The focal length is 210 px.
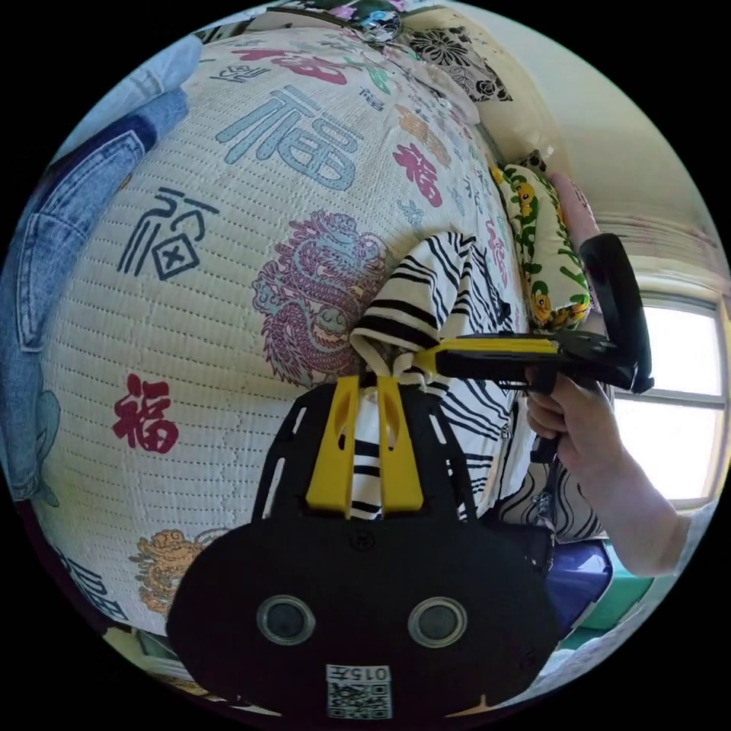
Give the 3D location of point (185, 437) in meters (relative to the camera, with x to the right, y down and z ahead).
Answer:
(-0.127, 0.043, 0.111)

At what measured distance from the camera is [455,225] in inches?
13.21

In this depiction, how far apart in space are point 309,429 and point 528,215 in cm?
135.4

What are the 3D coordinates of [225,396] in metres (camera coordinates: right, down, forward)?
(-0.101, 0.015, 0.130)

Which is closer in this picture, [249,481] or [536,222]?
[249,481]

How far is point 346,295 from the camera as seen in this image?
18.8 cm

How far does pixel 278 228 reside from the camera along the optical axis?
13.8cm

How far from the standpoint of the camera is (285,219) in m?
0.141

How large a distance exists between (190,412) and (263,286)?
0.338ft

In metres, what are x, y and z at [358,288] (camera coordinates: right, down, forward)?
(-0.011, -0.082, 0.196)

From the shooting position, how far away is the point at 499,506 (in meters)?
0.878

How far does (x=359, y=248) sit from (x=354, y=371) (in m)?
0.124

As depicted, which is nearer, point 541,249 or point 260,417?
point 260,417

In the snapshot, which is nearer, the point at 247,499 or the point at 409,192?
the point at 247,499

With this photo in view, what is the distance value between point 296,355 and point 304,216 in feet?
0.405

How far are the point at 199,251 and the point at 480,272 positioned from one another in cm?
46.2

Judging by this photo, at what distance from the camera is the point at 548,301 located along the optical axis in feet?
2.634

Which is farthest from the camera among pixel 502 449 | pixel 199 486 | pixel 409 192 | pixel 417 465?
pixel 502 449

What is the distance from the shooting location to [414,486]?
66 millimetres

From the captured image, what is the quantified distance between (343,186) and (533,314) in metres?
1.212

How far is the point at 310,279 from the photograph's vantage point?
16.3cm

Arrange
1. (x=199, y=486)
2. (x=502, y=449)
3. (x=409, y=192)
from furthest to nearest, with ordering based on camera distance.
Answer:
(x=502, y=449), (x=409, y=192), (x=199, y=486)

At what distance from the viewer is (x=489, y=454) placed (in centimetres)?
50.9
